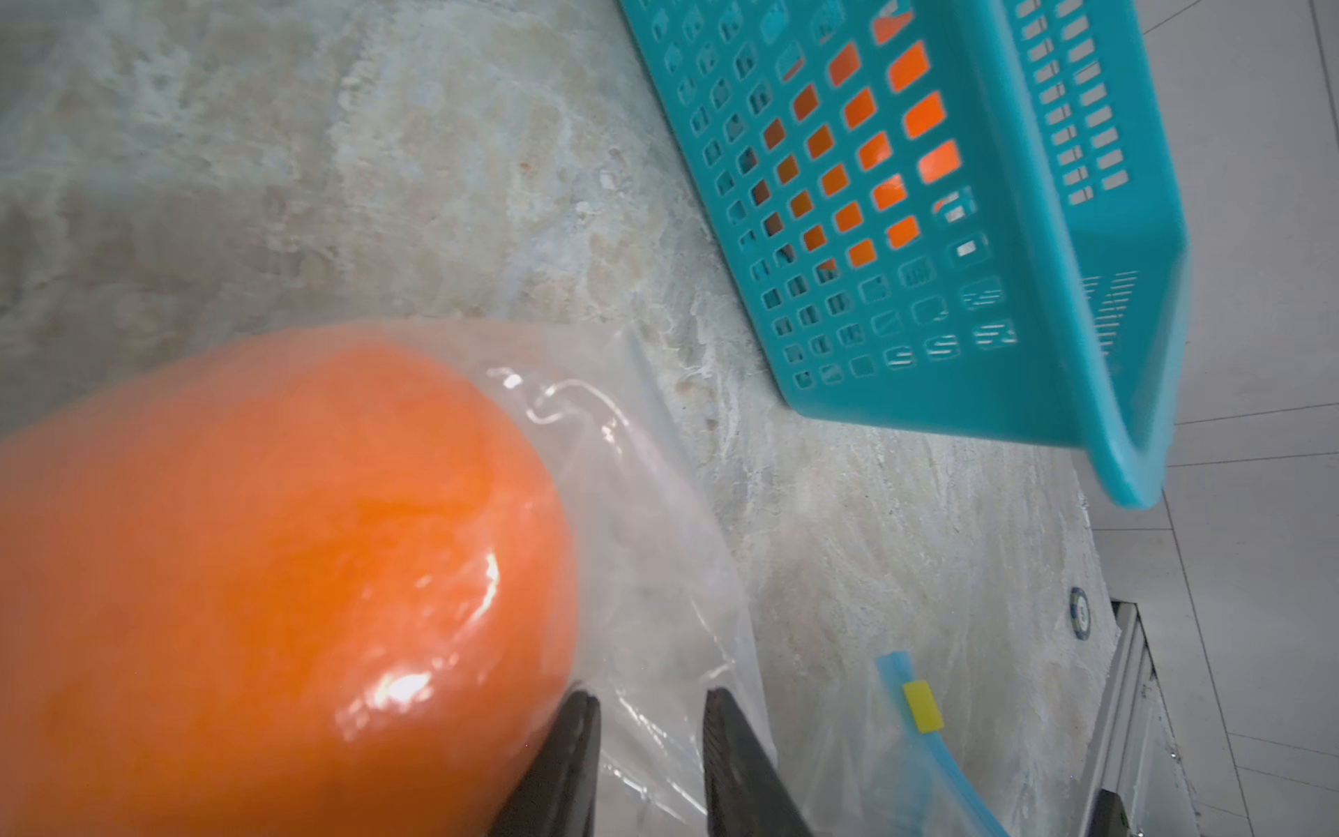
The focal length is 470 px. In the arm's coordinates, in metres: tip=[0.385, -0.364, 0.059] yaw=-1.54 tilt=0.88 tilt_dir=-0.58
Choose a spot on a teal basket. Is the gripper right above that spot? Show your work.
Teal basket: pixel (927, 155)
Where the gripper would land: (559, 652)
Error right in the picture ~ 0.051 m
Error up in the picture ~ 0.114 m
Picture right, in the arm's axes = (cos(yaw), sin(yaw)) = (cos(-1.54), sin(-1.54)) = (0.031, -1.000)
Picture up, in the arm's axes = (-sin(yaw), cos(yaw)) = (1.000, 0.031)
Move = error right * picture right + error up * picture up = 0.051 * (0.031, -1.000) + 0.114 * (1.000, 0.031) = (0.116, -0.047) m
Target = tip + move = (0.385, -0.364) + (0.116, -0.047) = (0.501, -0.411) m
Distance to move = sqrt(0.116**2 + (-0.047)**2) = 0.125 m
Lined up (within 0.02 m)? 0.125 >= 0.02, so no
